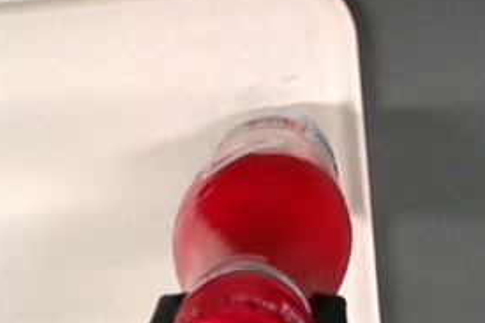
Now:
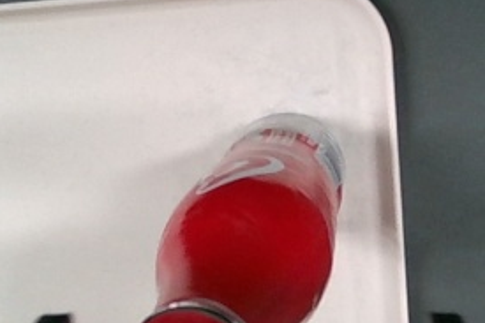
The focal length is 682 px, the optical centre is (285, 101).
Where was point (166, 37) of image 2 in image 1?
[140, 28]
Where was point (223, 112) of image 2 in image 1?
[196, 98]
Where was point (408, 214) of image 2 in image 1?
[376, 194]
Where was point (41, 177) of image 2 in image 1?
[24, 164]
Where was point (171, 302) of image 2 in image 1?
moved
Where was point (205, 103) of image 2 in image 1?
[179, 90]
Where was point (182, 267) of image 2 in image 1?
moved
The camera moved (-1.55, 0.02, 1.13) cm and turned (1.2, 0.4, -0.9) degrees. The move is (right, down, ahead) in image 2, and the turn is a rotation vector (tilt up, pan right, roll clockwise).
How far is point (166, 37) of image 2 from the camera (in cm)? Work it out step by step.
In image 1: (140, 28)
Lens distortion: small
With the camera's turn undone = (140, 28) rotated by (-1.2, -0.4, 0.9) degrees = (136, 40)
Parallax in x = 136 − 166 = -30 px
Pixels from centre = 136 − 285 = -149 px
Depth = (focal length × move right − pixels from centre × move ahead) ÷ parallax = (682 × (-1.55) − (-149) × 1.13) ÷ (-30) = (-1057.1 − (-168.37)) ÷ (-30) = -888.73 ÷ (-30) = 29.6 cm
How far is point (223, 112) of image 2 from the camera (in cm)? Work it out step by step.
In image 1: (196, 98)
Lens distortion: small
With the camera's turn undone = (196, 98) rotated by (-1.2, -0.4, 0.9) degrees = (191, 111)
Parallax in x = 191 − 223 = -32 px
Pixels from centre = 191 − 285 = -94 px
Depth = (focal length × move right − pixels from centre × move ahead) ÷ parallax = (682 × (-1.55) − (-94) × 1.13) ÷ (-32) = (-1057.1 − (-106.22)) ÷ (-32) = -950.88 ÷ (-32) = 29.7 cm
